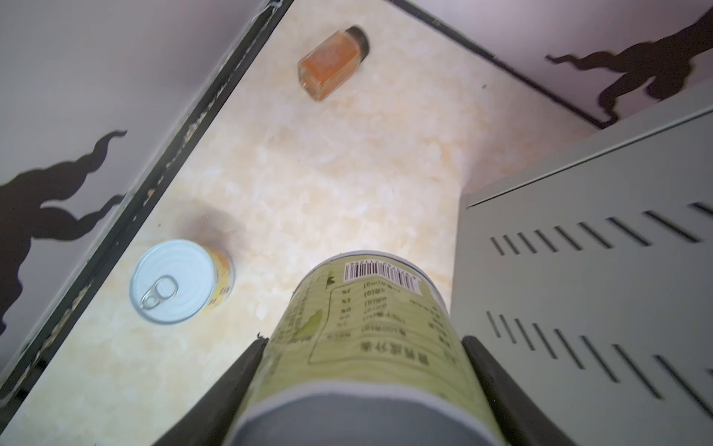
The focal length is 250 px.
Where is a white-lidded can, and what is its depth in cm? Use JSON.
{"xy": [184, 274], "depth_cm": 24.3}
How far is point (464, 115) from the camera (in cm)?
40.5
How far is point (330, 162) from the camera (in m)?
0.352
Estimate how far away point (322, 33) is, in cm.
38.9
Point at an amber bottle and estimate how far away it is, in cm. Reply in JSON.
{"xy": [332, 61], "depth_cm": 33.5}
